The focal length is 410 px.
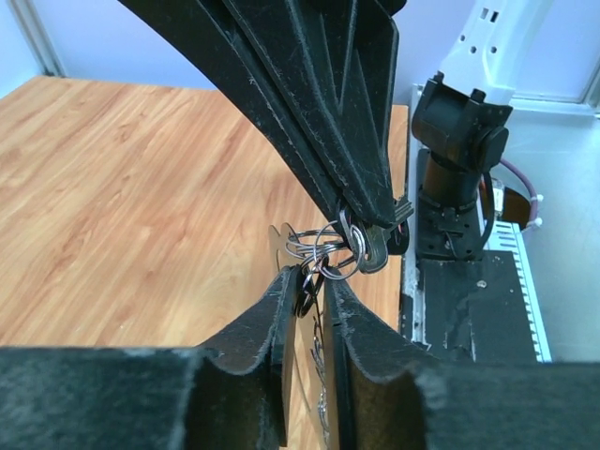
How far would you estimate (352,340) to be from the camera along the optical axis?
3.24 inches

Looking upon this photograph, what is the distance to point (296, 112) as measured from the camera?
11.7 cm

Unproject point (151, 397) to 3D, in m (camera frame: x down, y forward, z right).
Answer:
(0.014, 0.033, -0.012)

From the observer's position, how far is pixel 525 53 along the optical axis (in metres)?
0.35

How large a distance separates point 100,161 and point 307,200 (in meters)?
0.31

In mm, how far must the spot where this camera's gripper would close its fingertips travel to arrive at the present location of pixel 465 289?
302

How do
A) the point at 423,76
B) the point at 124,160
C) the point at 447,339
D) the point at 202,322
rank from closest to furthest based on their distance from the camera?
the point at 447,339, the point at 202,322, the point at 124,160, the point at 423,76

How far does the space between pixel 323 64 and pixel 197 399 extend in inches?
4.33

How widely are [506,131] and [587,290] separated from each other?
179mm

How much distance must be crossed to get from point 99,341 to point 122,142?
0.34 metres

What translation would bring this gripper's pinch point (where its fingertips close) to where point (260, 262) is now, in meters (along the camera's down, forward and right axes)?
(0.022, 0.290, -0.046)

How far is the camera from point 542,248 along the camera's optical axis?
0.43 m

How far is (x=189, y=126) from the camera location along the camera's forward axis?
25.39 inches

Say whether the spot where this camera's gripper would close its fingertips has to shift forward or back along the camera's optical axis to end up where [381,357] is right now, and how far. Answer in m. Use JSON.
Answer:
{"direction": "back", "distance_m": 0.076}

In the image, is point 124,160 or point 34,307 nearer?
point 34,307

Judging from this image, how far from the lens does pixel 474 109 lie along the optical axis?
36.4cm

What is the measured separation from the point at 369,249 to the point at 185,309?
1.035ft

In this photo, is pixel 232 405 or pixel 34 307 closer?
pixel 232 405

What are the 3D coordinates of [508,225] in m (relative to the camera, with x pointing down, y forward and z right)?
(0.001, 0.465, 0.244)

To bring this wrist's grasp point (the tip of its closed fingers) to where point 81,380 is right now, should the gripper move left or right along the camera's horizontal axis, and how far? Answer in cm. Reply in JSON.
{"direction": "left", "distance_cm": 2.1}

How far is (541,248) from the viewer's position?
0.43m

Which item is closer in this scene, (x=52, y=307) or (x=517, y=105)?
(x=52, y=307)

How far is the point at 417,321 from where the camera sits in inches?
15.12

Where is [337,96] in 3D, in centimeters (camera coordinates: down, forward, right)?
(-4.0, 12.5, 1.2)

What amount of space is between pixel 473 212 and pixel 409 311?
6.34 inches

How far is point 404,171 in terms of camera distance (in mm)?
549

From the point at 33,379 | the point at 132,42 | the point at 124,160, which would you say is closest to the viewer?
the point at 33,379
